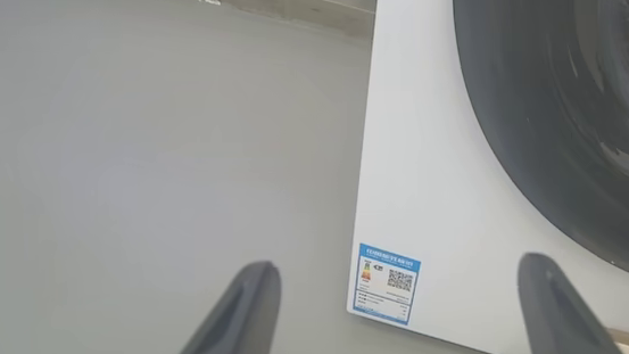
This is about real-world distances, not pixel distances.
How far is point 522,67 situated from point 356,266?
0.977ft

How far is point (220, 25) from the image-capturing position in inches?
51.41

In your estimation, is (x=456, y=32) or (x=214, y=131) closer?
(x=456, y=32)

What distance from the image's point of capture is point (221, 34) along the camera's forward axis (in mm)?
1273

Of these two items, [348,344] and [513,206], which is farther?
[348,344]

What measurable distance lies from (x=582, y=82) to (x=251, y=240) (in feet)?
1.633

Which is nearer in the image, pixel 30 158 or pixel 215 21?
pixel 30 158

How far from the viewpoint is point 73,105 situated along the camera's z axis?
40.31 inches

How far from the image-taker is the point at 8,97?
1038 mm

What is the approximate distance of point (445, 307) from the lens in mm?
582

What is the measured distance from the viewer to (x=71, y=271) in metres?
0.725

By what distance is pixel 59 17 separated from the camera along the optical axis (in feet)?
4.237

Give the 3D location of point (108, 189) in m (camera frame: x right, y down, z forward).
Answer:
(-0.287, 0.021, 0.850)

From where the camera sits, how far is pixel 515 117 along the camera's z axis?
0.400 meters

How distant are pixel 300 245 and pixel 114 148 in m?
0.358

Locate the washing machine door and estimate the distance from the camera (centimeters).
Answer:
[529,26], 36.7 centimeters

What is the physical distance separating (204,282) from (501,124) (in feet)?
1.461

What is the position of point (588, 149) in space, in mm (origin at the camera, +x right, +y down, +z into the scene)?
(210, -22, 401)
